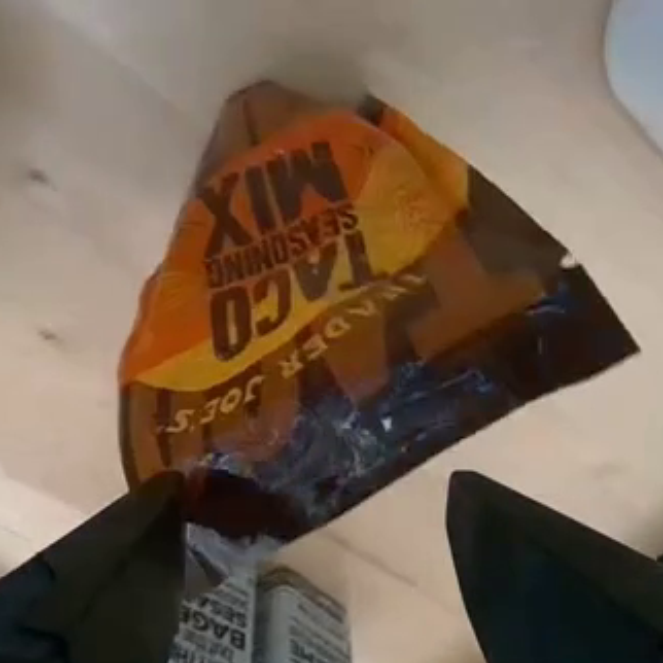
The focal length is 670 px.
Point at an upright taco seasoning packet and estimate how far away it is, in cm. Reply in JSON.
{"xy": [344, 328], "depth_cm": 10.3}
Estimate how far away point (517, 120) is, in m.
0.173
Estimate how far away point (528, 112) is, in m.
0.171
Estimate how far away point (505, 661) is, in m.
0.092
